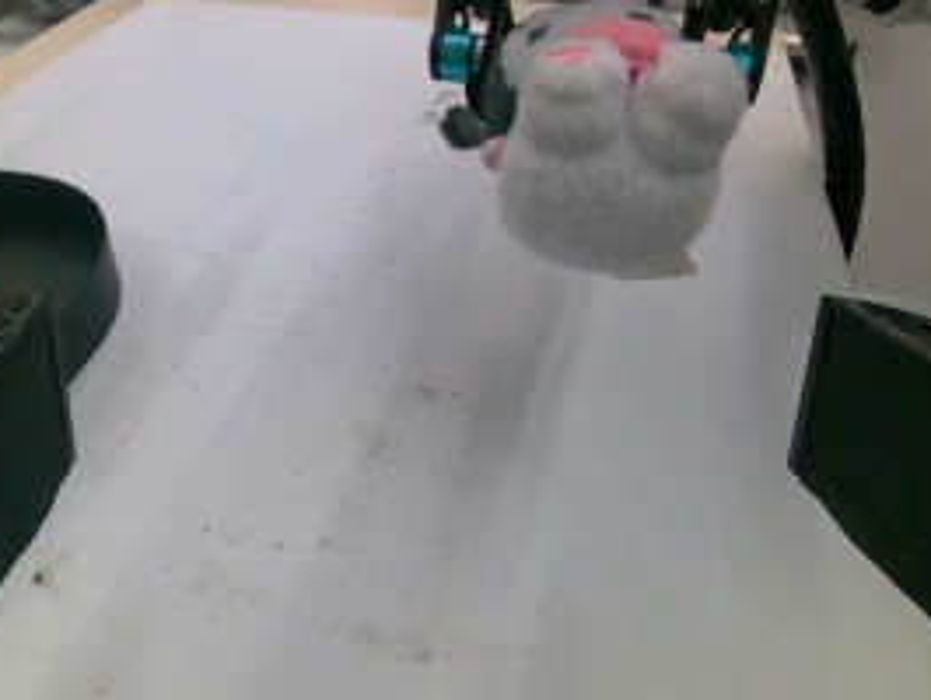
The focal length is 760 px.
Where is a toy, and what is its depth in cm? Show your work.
Pixel: (614, 152)
Opposite edges: (515, 106), (719, 169)
Size in pixels = √((719 - 515)² + (169 - 106)²) = 214 px
Physical size ≈ 4.3 cm
Distance from the camera = focal length · physical size / size in pixels = 760 · 4.3 / 214 = 15.3 cm
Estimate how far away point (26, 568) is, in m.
0.238
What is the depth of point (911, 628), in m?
0.214
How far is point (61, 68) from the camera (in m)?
0.542
